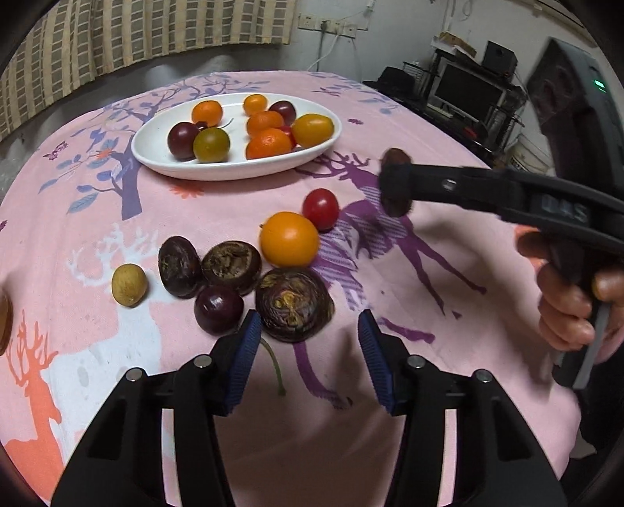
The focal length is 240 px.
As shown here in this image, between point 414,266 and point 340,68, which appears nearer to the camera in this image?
point 414,266

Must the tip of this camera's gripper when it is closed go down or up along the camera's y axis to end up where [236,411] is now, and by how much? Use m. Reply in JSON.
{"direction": "down", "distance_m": 0.046}

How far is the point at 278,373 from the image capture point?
119 mm

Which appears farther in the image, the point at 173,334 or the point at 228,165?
the point at 228,165

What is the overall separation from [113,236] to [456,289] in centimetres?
29.1

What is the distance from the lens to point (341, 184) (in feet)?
0.751

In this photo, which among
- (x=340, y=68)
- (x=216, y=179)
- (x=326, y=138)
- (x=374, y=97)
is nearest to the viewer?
(x=216, y=179)

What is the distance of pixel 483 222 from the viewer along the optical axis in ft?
0.768

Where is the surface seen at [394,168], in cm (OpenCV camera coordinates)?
(4.6, -4.8, 11.8)

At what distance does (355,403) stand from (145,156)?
0.284m

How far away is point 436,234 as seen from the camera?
0.674 ft

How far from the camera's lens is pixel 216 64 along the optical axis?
2.351 feet

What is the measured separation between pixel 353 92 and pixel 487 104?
1.048m

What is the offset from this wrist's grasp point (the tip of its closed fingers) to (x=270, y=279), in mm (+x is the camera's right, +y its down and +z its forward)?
(-21, -22, 1)

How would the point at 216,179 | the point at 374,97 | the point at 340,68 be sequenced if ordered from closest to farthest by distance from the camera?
the point at 216,179
the point at 374,97
the point at 340,68

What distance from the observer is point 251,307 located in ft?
0.462

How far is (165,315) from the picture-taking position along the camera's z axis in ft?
0.420

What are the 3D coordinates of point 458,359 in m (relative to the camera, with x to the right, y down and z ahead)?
(0.104, 0.071, 0.132)

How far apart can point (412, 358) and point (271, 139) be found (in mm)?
193

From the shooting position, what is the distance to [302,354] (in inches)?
5.04

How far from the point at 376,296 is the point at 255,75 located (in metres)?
0.636

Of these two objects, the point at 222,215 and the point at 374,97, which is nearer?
the point at 222,215

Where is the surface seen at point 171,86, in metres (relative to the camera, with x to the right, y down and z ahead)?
(-0.337, -0.417, 0.403)

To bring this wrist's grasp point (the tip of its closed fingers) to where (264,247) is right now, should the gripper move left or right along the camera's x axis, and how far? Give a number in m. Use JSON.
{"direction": "left", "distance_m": 0.027}

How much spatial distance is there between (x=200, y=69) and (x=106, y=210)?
3.092 ft

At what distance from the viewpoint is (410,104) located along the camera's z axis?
91.1 cm

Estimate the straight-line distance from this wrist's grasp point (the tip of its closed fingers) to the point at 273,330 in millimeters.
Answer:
21
